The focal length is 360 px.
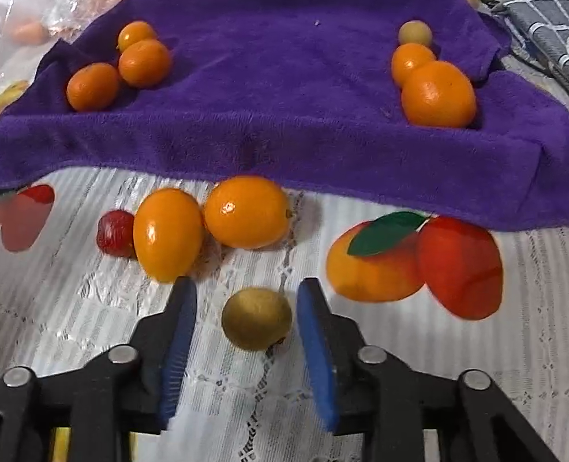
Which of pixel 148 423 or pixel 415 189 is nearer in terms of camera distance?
pixel 148 423

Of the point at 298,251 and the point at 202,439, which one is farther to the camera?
the point at 298,251

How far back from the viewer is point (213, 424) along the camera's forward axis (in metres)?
0.118

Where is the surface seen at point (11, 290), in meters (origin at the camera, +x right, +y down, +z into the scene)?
(-0.148, 0.037, 0.152)

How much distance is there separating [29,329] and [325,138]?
0.171 m

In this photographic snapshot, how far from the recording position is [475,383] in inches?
2.75

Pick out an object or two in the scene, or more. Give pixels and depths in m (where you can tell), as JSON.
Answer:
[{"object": "small greenish fruit", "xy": [257, 318], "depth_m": 0.119}, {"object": "table", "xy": [556, 353]}, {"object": "purple towel", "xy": [268, 105]}]

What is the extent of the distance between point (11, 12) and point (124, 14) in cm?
20.9

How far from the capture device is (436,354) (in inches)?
5.00

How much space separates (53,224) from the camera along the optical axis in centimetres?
17.5

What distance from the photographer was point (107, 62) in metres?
0.257

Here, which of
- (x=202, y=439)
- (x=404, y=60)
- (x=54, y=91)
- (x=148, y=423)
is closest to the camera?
(x=148, y=423)

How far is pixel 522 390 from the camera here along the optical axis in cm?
11.2

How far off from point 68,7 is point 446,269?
44.4 cm

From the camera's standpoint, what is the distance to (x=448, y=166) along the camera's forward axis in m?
0.145

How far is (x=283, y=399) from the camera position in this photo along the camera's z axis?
4.84 inches

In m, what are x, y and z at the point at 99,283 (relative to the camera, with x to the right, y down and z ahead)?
(-0.088, 0.027, 0.154)

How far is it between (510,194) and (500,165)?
1.5cm
